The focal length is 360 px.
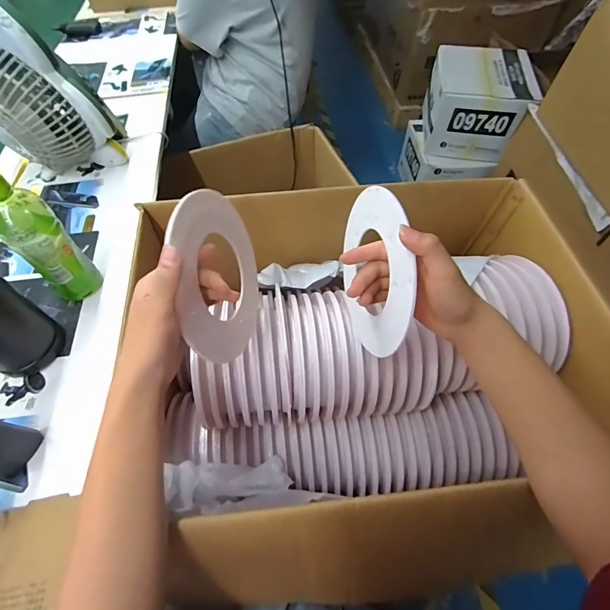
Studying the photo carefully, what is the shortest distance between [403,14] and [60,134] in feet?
6.029

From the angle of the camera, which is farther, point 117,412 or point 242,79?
point 242,79

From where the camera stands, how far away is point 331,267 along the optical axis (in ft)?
2.054

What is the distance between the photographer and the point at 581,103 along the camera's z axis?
967 millimetres

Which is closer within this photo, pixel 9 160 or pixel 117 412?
pixel 117 412

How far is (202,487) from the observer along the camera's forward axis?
0.480 m

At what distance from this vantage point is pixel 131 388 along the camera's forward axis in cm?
30.9

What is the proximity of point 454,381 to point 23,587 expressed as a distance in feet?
1.780

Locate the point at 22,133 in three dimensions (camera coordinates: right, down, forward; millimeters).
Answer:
(-466, -283, 553)

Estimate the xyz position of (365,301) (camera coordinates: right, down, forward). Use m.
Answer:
(0.065, -0.005, 0.403)

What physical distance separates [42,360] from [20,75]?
1.435 ft

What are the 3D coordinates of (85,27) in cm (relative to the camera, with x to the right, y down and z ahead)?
(-65.9, -83.3, 99.9)

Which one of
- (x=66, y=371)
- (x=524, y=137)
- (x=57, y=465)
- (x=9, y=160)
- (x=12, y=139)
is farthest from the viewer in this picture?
(x=524, y=137)

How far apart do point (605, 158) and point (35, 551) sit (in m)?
1.308

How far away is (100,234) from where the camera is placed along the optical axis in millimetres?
600

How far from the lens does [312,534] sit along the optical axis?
0.366m

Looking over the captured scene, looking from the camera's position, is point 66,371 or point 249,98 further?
point 249,98

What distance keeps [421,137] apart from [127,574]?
1.698 m

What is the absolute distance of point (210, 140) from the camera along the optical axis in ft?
3.418

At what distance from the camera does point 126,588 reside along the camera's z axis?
0.293m

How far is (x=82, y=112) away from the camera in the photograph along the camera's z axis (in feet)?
1.867

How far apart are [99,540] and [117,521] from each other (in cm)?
1.7

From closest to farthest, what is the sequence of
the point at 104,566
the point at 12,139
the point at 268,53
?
the point at 104,566 → the point at 12,139 → the point at 268,53
